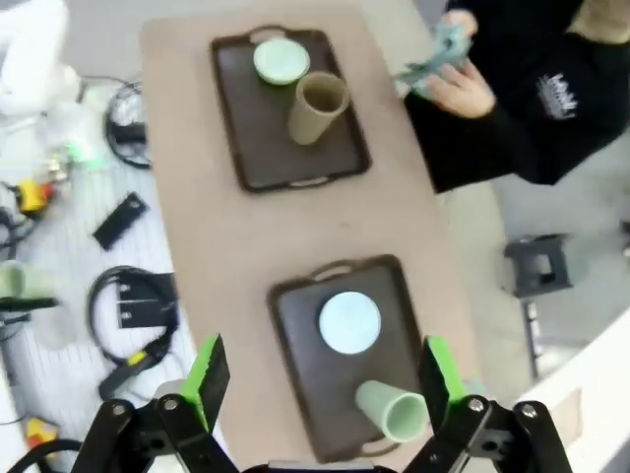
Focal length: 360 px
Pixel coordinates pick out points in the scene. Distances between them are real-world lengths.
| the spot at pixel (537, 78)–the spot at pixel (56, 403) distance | 132 cm |
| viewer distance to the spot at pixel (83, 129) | 65 cm |
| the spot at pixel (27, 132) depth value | 69 cm |
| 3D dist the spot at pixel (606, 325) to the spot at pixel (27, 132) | 276 cm |
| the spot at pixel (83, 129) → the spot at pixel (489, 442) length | 87 cm |
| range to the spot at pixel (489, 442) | 9 cm |
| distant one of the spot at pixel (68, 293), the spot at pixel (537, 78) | the spot at pixel (68, 293) |
